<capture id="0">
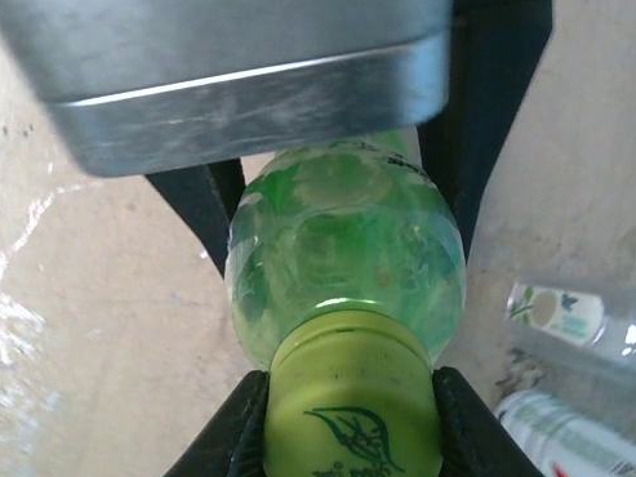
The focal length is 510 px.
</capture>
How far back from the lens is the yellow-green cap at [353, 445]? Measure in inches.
3 inches
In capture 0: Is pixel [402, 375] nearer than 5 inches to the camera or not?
yep
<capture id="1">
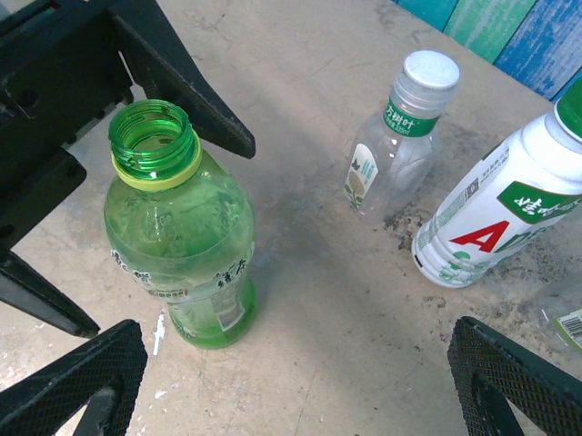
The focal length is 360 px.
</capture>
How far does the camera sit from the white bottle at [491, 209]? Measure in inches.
9 inches
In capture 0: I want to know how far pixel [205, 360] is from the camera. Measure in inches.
12 inches
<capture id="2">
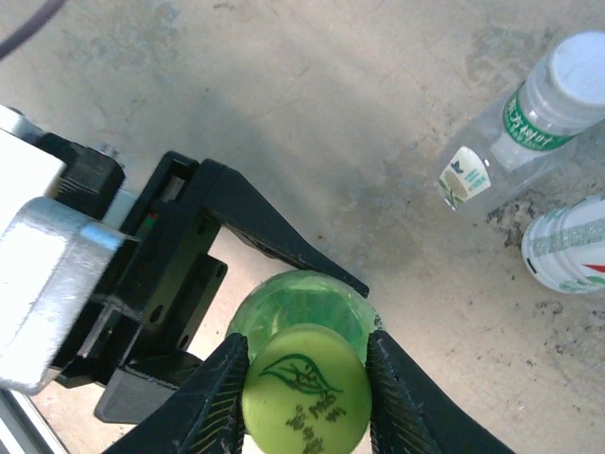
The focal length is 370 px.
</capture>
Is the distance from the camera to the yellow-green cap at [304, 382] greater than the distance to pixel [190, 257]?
nope
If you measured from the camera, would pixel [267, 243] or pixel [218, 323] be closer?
pixel [267, 243]
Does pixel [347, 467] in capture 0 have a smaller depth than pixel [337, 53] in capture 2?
yep
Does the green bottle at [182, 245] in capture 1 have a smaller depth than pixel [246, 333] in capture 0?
nope
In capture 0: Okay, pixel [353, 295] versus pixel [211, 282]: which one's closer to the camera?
pixel [353, 295]
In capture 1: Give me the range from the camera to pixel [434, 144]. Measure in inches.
11 inches
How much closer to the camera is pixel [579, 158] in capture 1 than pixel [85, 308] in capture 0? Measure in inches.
4 inches
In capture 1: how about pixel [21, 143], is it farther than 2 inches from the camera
yep
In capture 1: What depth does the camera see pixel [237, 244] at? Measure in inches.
7 inches
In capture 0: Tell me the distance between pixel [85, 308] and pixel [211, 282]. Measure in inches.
3 inches
